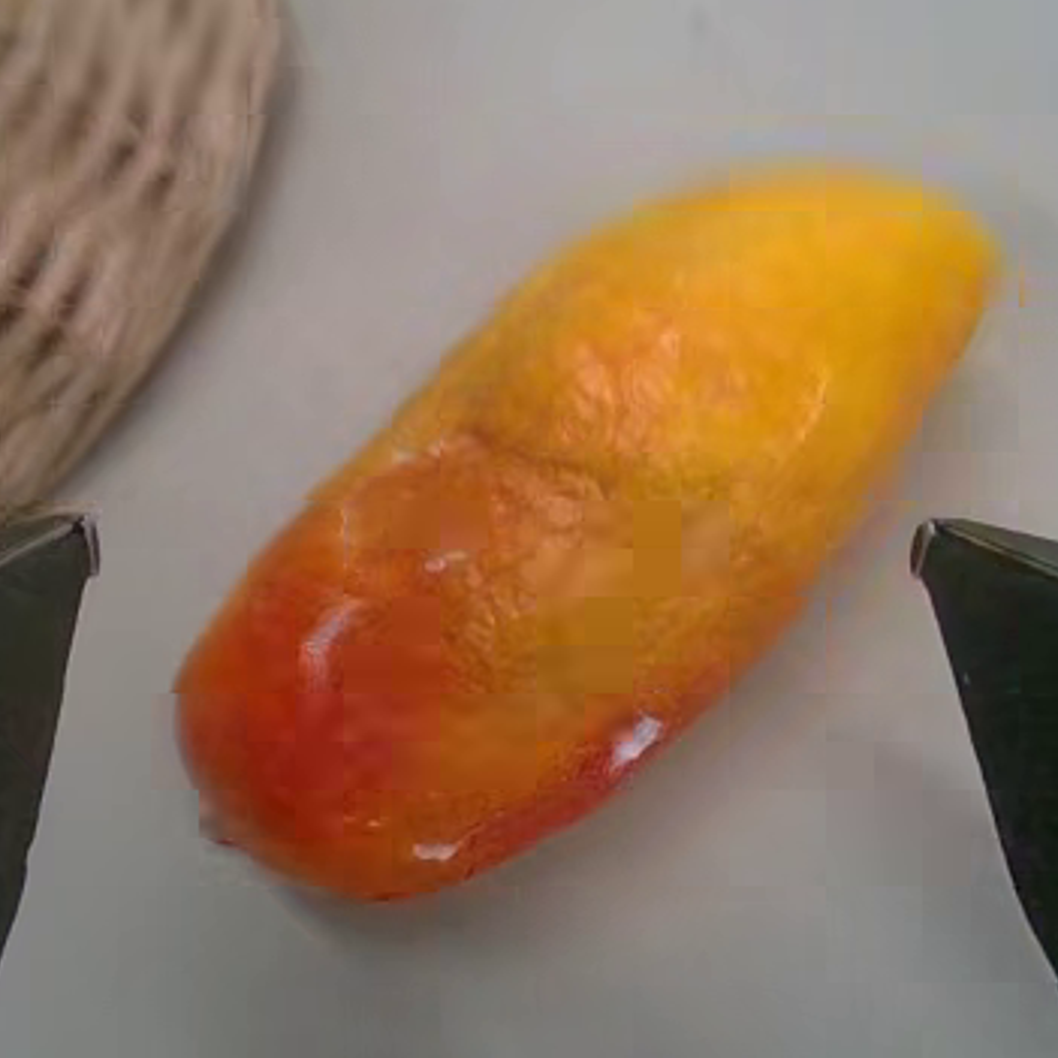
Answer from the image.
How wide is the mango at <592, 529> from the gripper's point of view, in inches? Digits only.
2.1
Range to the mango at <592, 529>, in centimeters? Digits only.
12.8
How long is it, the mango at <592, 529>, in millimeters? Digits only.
110
